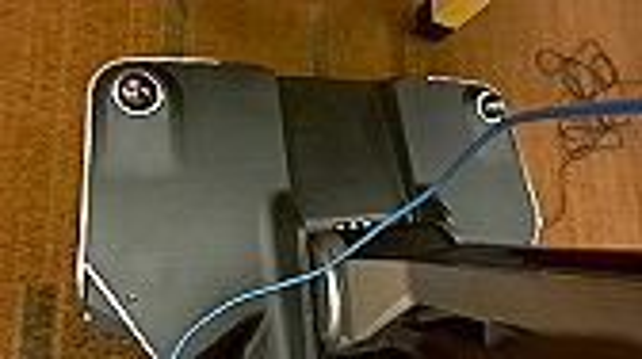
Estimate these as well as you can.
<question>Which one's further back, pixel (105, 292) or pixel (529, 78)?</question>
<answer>Pixel (529, 78).</answer>
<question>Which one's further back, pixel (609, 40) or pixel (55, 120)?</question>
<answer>Pixel (609, 40).</answer>
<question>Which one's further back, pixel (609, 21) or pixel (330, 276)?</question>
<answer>Pixel (609, 21).</answer>
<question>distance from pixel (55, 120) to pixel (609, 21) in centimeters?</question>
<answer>168.9 cm.</answer>
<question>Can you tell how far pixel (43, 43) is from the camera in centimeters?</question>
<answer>63.2 cm.</answer>
